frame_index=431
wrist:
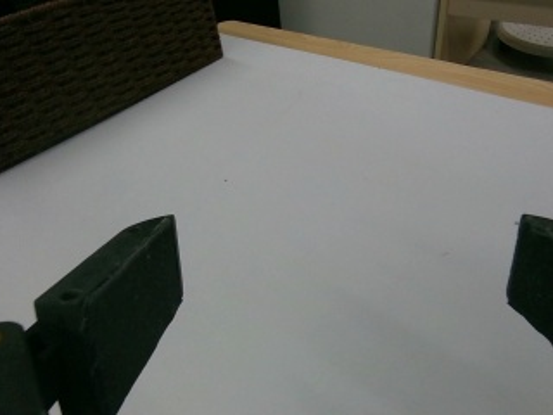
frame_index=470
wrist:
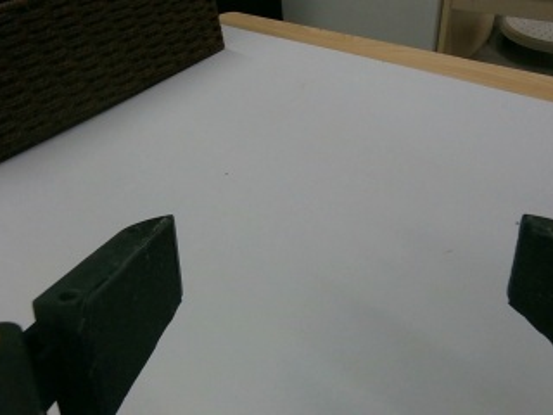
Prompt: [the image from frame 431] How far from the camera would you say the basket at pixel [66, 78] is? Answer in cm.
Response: 41.2 centimetres

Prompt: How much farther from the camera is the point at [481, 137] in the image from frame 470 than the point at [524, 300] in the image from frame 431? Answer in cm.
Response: 22.9 centimetres

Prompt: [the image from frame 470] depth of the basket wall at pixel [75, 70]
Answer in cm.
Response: 41.1 centimetres

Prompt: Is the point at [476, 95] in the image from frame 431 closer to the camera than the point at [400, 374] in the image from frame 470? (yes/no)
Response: no

